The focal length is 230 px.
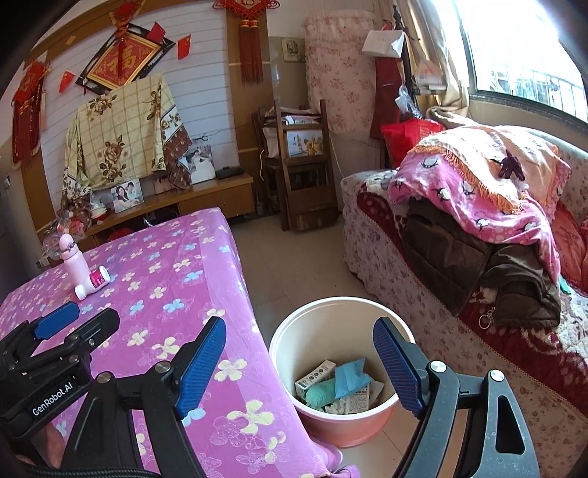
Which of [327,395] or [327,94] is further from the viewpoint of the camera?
[327,94]

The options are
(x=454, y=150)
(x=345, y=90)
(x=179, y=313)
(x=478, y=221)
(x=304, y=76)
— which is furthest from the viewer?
(x=304, y=76)

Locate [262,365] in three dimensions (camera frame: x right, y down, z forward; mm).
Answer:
(-43, 131, 262)

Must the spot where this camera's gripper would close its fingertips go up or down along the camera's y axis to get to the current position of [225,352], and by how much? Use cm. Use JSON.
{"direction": "down", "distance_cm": 8.7}

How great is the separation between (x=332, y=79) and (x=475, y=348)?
5.734 ft

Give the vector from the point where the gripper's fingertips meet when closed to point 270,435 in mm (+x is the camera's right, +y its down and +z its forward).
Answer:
(-28, 144, 53)

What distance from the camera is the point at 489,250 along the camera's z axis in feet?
1.348

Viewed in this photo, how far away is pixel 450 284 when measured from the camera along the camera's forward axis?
452mm

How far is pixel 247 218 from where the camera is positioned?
5.972 feet

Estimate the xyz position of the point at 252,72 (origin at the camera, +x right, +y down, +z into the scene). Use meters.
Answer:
(-0.350, -1.491, 1.308)

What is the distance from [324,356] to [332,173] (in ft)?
4.219

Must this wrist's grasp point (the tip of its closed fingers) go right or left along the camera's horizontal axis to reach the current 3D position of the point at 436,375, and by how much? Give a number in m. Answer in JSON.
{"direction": "right", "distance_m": 0.051}

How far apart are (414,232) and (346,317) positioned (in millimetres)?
286

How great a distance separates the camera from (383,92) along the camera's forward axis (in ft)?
3.435

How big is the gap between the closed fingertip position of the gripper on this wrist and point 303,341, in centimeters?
38.6

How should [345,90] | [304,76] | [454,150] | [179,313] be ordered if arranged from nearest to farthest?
[179,313] < [454,150] < [345,90] < [304,76]

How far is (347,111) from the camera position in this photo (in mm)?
1340

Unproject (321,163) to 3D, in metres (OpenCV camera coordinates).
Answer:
(0.171, -0.679, 1.476)

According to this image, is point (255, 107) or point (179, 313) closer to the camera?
point (179, 313)

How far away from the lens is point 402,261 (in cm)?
66.1

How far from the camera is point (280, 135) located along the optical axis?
125.8 centimetres

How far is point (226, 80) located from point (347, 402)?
2.041 m

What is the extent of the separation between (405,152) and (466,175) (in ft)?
1.291

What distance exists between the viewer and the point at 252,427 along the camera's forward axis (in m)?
0.190

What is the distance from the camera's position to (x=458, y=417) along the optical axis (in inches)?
17.55

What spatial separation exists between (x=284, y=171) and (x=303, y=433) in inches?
54.38

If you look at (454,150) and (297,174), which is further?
(297,174)
